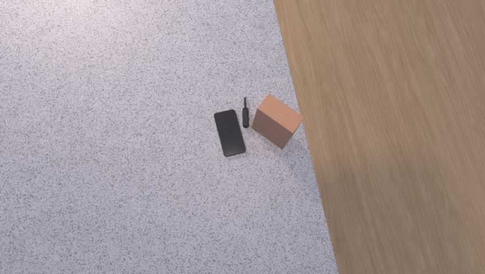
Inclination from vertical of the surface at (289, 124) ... 90 deg
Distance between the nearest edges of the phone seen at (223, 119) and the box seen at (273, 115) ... 0.035 meters
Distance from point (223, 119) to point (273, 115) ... 0.211 meters
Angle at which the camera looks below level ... 72 deg
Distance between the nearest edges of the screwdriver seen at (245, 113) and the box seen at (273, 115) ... 0.008 meters
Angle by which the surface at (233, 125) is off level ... 0 deg
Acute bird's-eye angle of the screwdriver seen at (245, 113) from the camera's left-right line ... 88 deg
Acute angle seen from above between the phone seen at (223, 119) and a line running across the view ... 75 deg
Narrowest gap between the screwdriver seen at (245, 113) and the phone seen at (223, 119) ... 0.009 meters
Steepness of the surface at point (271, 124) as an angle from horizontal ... 90 deg
